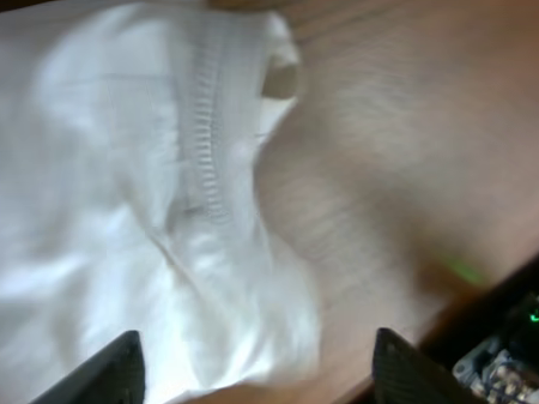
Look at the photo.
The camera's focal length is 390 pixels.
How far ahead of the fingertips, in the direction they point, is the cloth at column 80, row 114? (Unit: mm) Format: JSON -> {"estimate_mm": 95}
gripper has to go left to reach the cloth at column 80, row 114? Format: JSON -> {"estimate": true}
